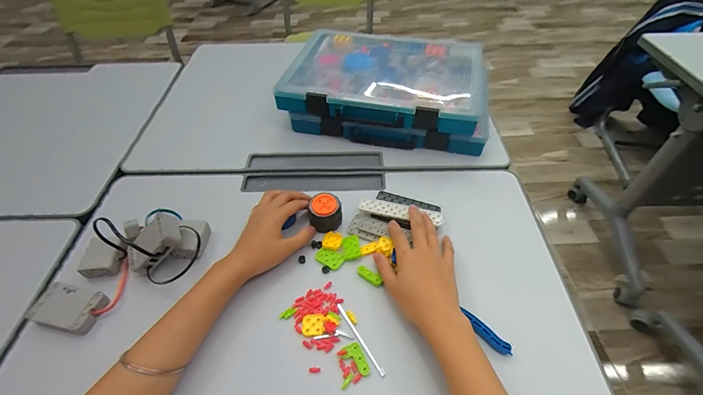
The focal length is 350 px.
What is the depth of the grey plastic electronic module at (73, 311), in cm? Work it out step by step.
Endpoints: (26, 317), (109, 299)
Physical size ≈ 10.6 cm
Size in pixels = sqrt((109 - 26)^2 + (317 - 299)^2) = 85 px
Depth = focal length * physical size / size in pixels = 350 * 10.6 / 85 = 43.6 cm
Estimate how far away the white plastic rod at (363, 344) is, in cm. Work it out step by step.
Endpoints: (337, 304), (384, 376)
Physical size ≈ 10.2 cm
Size in pixels = sqrt((384 - 337)^2 + (376 - 304)^2) = 86 px
Depth = focal length * physical size / size in pixels = 350 * 10.2 / 86 = 41.5 cm
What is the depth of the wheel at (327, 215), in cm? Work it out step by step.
Endpoints: (324, 192), (324, 233)
Physical size ≈ 6.1 cm
Size in pixels = 233 - 192 = 41 px
Depth = focal length * physical size / size in pixels = 350 * 6.1 / 41 = 52.1 cm
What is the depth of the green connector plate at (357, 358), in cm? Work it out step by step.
Endpoints: (341, 348), (370, 372)
Physical size ≈ 4.2 cm
Size in pixels = sqrt((370 - 341)^2 + (372 - 348)^2) = 38 px
Depth = focal length * physical size / size in pixels = 350 * 4.2 / 38 = 38.7 cm
